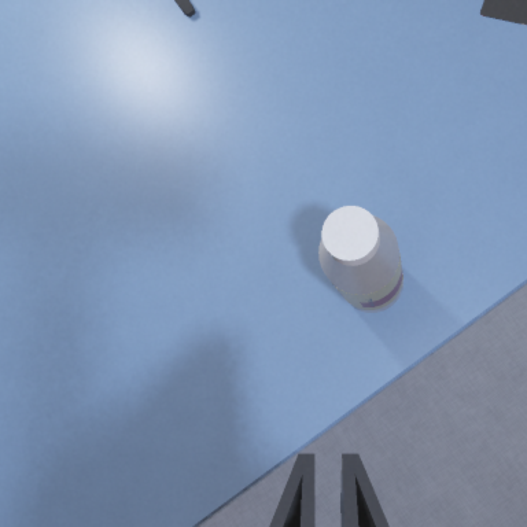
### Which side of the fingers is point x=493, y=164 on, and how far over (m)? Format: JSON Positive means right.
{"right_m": 0.128}

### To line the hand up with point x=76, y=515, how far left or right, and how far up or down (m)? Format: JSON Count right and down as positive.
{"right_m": -0.186, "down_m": 0.251}

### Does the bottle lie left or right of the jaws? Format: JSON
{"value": "right"}

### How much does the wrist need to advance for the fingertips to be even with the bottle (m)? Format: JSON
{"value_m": 0.175}

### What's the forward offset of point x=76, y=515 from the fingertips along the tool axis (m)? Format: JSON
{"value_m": 0.208}

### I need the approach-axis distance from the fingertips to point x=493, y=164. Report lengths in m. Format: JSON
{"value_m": 0.327}

